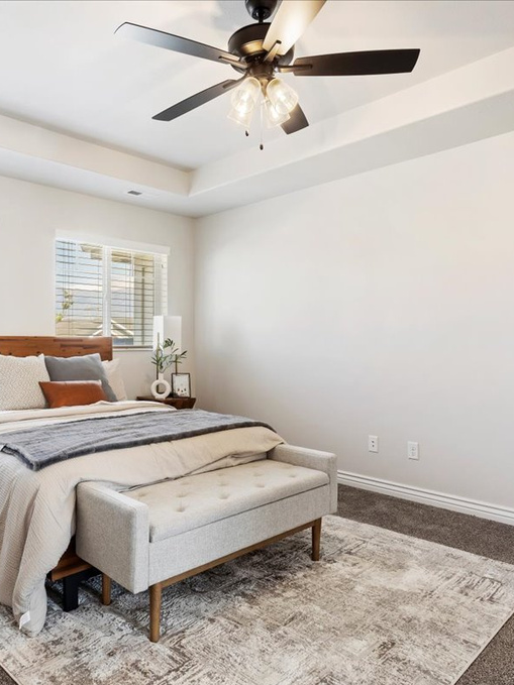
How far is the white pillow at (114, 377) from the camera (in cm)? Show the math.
Edge pixels: (110, 360), (119, 400)
True size ≈ 35.2 cm
Apparent size = sqrt((119 - 110)^2 + (400 - 360)^2) = 41 px
Focal length ≈ 500 px
Distance from the camera = focal length * true size / apparent size = 500 * 35.2 / 41 = 429.3 cm
